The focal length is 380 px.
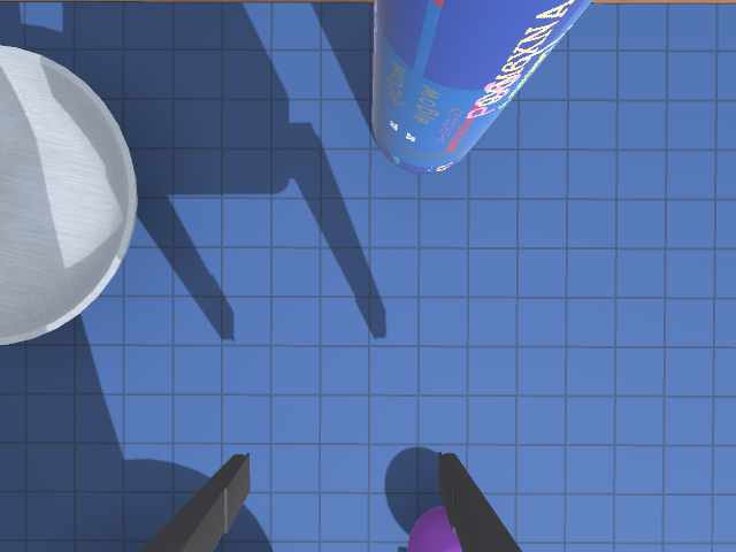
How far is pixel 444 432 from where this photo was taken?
0.642 feet

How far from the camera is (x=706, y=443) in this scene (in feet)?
0.641

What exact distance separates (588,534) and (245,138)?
268 millimetres

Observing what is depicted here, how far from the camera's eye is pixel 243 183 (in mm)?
195

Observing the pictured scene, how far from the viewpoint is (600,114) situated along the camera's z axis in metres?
0.194

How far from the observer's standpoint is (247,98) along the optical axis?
19.5 cm

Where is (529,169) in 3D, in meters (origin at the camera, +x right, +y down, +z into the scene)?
(0.083, -0.054, 0.195)

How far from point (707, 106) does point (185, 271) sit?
28.0cm

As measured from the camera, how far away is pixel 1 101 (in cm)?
18.0

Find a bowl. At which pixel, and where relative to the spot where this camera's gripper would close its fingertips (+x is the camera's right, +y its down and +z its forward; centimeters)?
[58,196], offset (-14.7, -11.2, 5.1)

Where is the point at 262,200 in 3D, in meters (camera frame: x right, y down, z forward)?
(-0.054, -0.039, 0.195)

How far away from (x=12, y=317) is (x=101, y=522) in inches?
4.44

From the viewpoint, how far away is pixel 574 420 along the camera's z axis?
195 millimetres

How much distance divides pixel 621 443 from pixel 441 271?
128 mm

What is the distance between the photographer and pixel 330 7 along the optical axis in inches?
7.65

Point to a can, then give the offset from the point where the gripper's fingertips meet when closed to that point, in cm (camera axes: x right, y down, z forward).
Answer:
[454, 70], offset (3.0, -12.4, -4.5)
